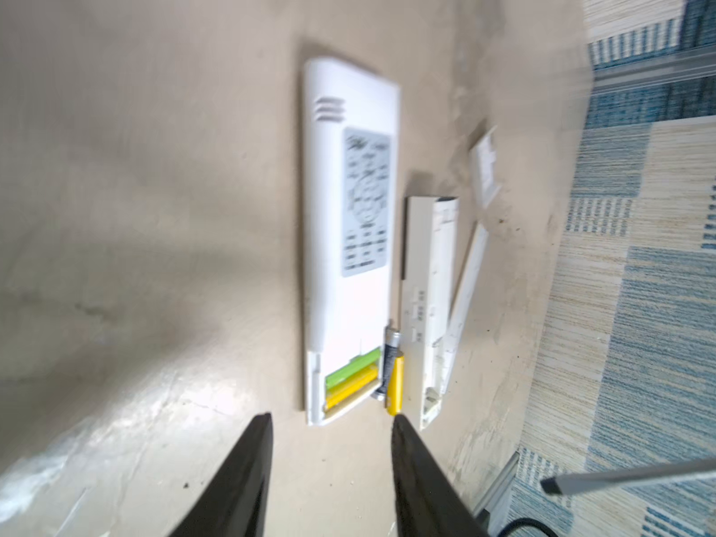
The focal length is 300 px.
Still short of the yellow battery near (x=342, y=390) after the jaws advance 4 in straight ahead?
No.
Could you work out how far sideways the hand has to go to line up with the yellow battery near (x=342, y=390)?
0.3 in to the right.
